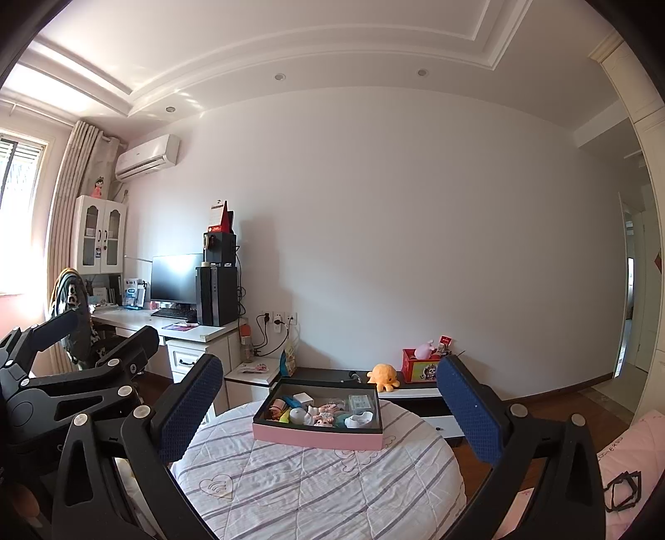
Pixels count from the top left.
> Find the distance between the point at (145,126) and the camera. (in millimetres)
1759 mm
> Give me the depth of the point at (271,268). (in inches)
68.8 in
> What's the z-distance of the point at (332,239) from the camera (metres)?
1.696 m
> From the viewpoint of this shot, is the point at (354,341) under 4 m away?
yes
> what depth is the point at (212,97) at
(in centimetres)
160.3 cm
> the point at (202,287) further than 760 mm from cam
yes
